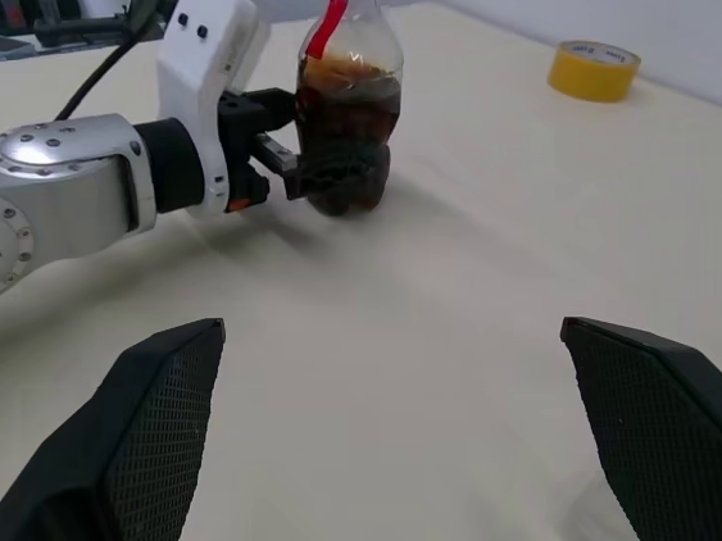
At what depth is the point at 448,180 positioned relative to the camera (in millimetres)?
416

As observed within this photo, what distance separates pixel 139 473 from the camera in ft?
0.201

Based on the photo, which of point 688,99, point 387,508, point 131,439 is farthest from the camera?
point 688,99

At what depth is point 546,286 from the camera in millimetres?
325

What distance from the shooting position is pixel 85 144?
22.6 cm

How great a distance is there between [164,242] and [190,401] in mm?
261

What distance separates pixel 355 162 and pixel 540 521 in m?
0.220

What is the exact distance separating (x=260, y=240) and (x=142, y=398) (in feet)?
0.893

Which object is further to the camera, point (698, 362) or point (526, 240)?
point (526, 240)

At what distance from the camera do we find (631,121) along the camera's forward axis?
557 mm

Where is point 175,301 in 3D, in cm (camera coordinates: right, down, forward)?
(-10.5, 1.8, 28.1)

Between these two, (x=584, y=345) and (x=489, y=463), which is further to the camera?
(x=489, y=463)

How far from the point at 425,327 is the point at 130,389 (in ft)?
0.756

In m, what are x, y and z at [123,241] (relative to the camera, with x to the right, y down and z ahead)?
(-0.151, -0.018, 0.316)

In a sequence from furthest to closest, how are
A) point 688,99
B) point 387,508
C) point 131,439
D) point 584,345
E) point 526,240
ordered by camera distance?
1. point 688,99
2. point 526,240
3. point 387,508
4. point 584,345
5. point 131,439

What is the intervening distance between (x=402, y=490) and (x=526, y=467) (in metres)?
0.059

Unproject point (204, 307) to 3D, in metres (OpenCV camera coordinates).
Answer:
(-0.088, 0.021, 0.281)

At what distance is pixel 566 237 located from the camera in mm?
369

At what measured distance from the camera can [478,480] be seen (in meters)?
0.220

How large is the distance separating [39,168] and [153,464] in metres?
0.196

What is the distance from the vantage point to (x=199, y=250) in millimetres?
317

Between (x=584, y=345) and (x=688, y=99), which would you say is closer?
(x=584, y=345)

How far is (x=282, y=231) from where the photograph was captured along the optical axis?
342 mm
